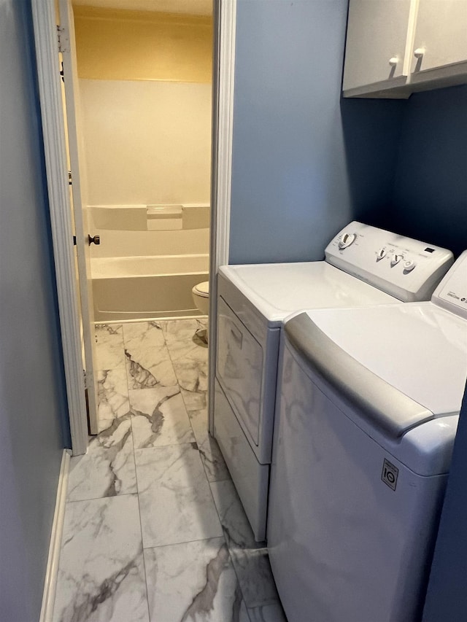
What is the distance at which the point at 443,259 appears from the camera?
1615 millimetres

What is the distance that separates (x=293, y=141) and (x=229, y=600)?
5.65 ft

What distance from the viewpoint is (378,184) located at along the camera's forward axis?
217cm

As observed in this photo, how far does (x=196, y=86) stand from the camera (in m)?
4.08

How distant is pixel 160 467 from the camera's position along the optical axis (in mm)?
2148

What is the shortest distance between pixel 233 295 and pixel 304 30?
1.08m

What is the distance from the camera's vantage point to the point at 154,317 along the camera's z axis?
3859mm

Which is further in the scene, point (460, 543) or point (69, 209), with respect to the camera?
point (69, 209)

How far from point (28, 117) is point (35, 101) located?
16 cm

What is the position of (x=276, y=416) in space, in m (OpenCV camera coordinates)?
(0.14, 0.33, 1.51)

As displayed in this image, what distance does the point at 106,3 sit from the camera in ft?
11.7

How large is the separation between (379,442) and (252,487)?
0.95 meters

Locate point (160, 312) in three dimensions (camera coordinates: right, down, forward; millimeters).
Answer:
(-581, 12, 3852)

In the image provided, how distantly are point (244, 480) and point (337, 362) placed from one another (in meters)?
0.95

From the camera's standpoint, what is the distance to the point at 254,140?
6.46 feet

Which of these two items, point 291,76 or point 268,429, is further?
point 291,76

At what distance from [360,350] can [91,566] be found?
1215mm

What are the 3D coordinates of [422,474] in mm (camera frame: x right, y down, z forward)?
(314, 272, 802)

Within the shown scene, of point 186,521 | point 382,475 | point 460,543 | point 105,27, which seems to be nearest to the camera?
point 460,543

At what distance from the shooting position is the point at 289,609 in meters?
1.39

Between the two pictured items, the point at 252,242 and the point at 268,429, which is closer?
the point at 268,429

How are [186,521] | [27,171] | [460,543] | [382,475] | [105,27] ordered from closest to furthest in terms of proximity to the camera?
[460,543], [382,475], [27,171], [186,521], [105,27]

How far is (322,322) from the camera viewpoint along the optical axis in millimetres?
1320
